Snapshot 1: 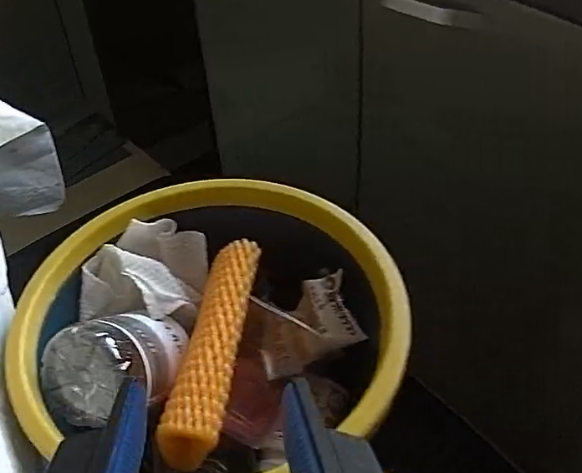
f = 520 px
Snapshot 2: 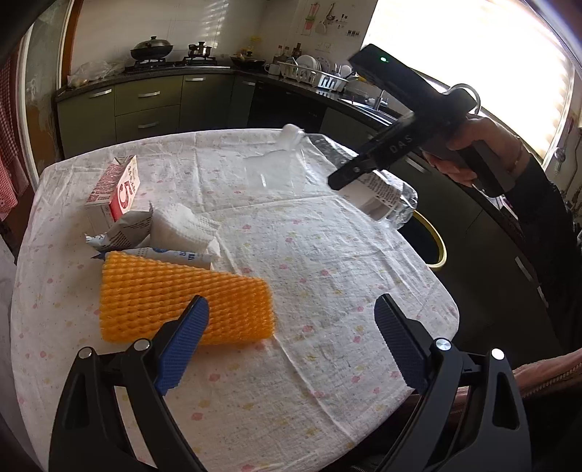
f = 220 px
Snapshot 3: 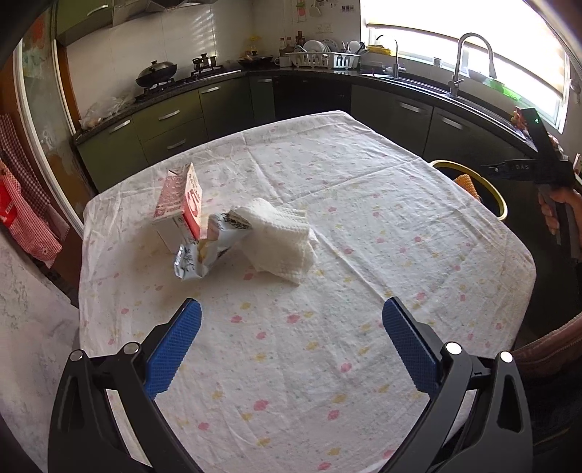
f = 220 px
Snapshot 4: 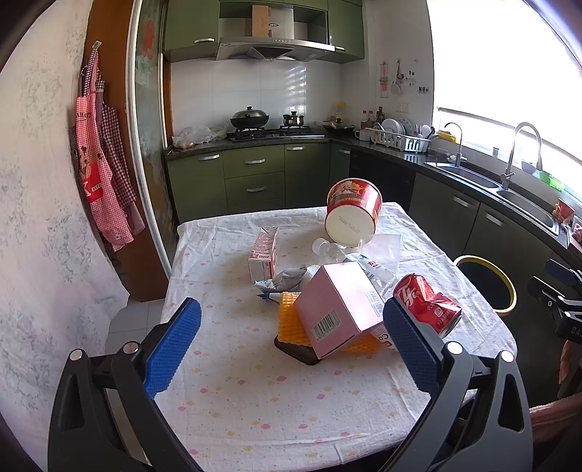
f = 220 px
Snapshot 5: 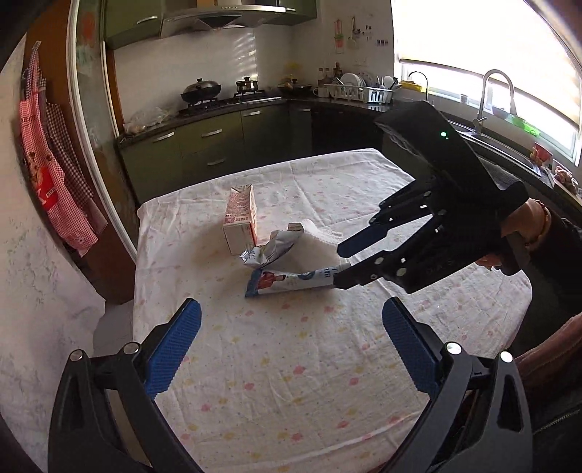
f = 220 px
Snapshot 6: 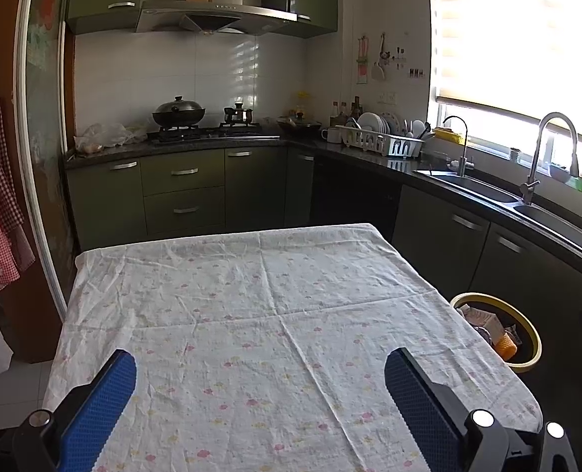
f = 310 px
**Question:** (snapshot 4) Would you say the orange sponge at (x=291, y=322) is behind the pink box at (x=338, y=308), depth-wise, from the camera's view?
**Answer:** Yes.

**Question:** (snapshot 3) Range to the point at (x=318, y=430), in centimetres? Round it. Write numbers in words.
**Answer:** Eleven centimetres.

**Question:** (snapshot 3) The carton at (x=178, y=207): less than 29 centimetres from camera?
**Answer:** Yes.

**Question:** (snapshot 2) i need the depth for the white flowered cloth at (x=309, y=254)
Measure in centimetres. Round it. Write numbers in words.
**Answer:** Twenty-seven centimetres.

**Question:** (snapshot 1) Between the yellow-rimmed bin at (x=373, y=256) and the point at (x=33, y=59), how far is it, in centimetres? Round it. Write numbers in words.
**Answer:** One hundred fifty-five centimetres.

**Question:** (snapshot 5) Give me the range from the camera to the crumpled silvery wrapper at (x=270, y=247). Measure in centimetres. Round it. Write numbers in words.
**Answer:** Twenty-six centimetres.

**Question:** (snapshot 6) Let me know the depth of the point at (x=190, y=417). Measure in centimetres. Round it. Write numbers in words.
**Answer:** Twenty-five centimetres.

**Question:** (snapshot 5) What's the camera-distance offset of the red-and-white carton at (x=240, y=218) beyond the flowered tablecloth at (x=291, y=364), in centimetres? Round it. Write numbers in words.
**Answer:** Ten centimetres.

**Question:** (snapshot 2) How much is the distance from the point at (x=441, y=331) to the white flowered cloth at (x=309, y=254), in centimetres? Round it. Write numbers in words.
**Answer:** Twenty-one centimetres.

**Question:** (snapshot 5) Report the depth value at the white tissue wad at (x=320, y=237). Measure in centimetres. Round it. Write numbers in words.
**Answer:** Twenty-eight centimetres.

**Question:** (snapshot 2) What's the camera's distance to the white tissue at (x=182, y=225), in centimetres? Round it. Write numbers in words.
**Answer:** Twenty-one centimetres.

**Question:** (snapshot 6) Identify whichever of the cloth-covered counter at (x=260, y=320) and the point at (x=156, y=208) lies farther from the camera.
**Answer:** The point at (x=156, y=208).

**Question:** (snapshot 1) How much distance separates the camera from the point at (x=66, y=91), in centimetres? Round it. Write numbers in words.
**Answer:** One hundred fifty-eight centimetres.

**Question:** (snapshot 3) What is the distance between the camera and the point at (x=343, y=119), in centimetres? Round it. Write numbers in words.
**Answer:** Forty-six centimetres.

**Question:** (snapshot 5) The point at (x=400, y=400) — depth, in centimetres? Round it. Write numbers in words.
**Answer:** Fifteen centimetres.

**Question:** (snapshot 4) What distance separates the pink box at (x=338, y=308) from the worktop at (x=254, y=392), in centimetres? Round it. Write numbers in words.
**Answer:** Fifteen centimetres.

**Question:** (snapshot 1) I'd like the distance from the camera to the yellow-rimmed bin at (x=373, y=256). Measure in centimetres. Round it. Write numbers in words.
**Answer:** Thirty centimetres.

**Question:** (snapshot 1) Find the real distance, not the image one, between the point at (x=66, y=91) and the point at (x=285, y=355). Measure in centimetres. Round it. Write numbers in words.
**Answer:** One hundred fifty-seven centimetres.

